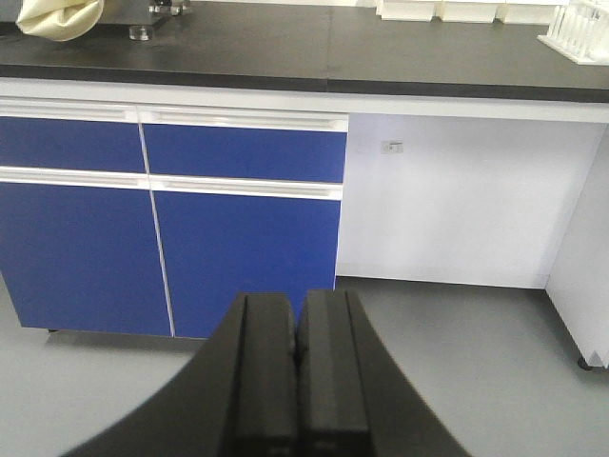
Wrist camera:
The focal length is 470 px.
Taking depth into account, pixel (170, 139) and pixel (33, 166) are 0.297m apart.
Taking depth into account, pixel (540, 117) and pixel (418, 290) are 0.700m apart.
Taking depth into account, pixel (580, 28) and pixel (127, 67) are 0.883m apart.
